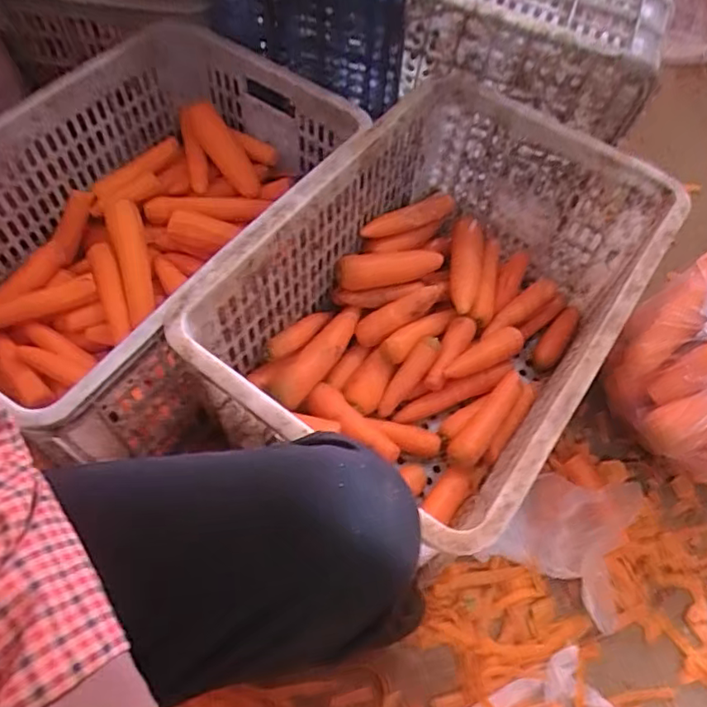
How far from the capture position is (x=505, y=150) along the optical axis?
775mm

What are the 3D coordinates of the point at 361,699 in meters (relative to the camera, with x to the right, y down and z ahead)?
(0.009, 0.381, 0.626)

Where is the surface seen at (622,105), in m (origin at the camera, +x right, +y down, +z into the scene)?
(0.331, -0.305, 0.699)

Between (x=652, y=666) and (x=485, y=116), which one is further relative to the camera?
(x=485, y=116)

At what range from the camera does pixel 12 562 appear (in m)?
0.279

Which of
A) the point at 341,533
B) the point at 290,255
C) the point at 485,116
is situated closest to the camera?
the point at 341,533

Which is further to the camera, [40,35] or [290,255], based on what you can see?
[40,35]

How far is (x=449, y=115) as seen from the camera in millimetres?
741

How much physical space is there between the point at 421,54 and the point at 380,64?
0.178 ft

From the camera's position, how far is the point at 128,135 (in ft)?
2.687

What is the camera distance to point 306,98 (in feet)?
2.411

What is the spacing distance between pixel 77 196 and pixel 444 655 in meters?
0.740

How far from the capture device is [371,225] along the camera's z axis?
752 mm

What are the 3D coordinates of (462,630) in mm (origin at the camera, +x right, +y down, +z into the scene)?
(127, 320, 657)

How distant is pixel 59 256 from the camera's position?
0.784 metres

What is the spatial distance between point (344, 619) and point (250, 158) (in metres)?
0.656

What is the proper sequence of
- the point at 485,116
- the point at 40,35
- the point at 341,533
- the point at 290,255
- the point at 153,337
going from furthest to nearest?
1. the point at 40,35
2. the point at 485,116
3. the point at 290,255
4. the point at 153,337
5. the point at 341,533

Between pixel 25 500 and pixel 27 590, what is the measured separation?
0.052 m

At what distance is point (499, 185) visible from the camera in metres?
0.798

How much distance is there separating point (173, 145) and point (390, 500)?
2.162 ft

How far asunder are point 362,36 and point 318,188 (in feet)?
0.883

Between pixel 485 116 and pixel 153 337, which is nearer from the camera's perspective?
pixel 153 337

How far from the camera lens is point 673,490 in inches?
29.55
